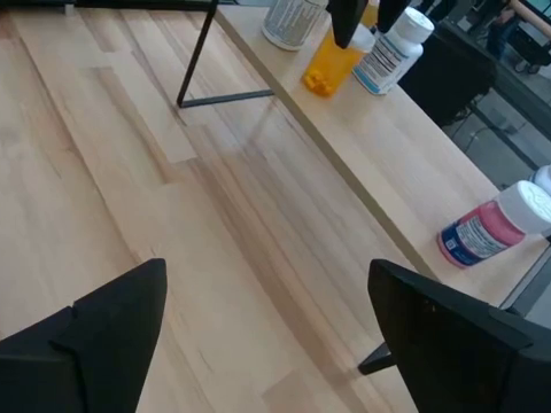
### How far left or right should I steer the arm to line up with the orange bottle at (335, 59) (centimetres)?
8 cm right

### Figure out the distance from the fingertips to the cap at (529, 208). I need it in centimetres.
25 cm

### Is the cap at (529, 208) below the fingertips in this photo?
no

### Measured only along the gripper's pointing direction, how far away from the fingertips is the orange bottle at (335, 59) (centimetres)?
29 cm

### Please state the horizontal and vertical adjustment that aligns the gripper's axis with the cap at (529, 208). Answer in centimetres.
20 cm right, 4 cm down

